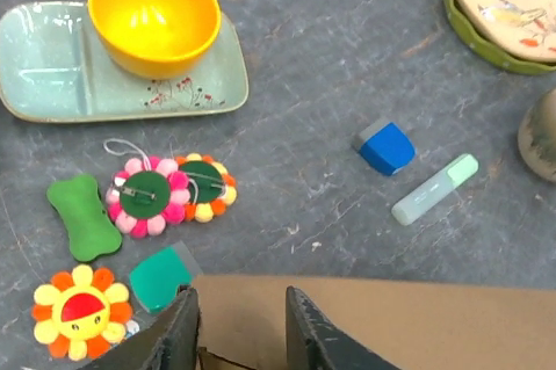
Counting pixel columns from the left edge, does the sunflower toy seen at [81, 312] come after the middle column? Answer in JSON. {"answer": "no"}
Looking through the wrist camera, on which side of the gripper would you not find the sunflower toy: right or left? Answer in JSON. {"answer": "right"}
